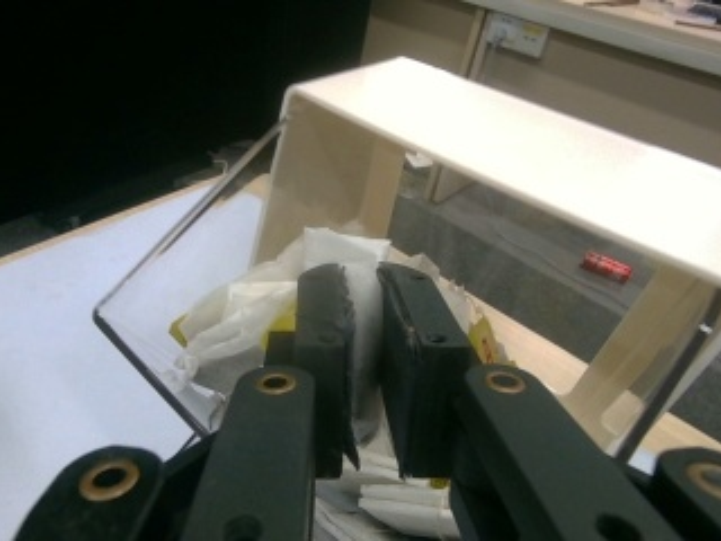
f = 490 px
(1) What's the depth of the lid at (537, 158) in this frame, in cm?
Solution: 14.3
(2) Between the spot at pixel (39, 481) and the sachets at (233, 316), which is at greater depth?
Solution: spot at pixel (39, 481)
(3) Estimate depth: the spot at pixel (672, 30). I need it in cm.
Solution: 116.7
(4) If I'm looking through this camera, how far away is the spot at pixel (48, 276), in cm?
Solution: 41.0
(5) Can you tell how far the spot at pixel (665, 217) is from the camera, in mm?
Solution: 127
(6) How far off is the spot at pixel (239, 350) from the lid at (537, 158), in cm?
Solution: 10.5
